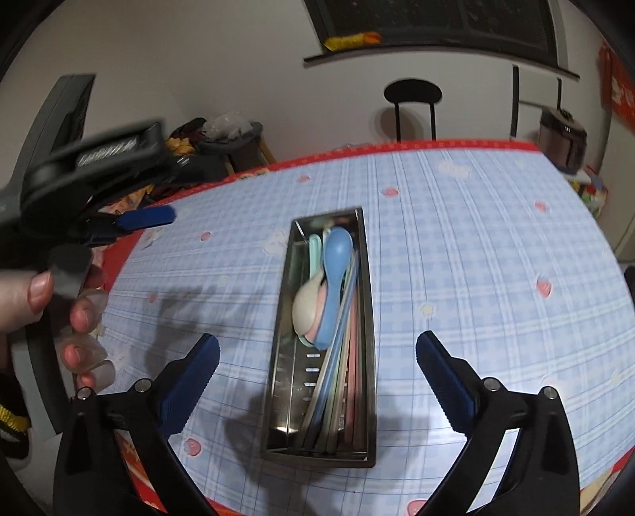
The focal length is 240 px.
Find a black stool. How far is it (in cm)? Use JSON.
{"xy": [413, 93], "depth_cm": 75.9}
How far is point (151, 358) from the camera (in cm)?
30.4
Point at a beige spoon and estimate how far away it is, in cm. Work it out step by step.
Pixel: (304, 306)
Edge pixels: (298, 335), (311, 279)
Size in pixels = sqrt((311 - 298)**2 + (335 - 279)**2) = 57 px
Real size ~ 6.4 cm
Distance from the camera = focal length * real size / size in pixels = 240 * 6.4 / 57 = 26.9 cm
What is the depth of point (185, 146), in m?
0.893
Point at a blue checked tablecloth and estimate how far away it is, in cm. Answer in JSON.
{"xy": [476, 258], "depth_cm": 25.3}
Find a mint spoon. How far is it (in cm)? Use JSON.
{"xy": [316, 248], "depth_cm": 32.4}
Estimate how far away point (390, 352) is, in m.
0.224
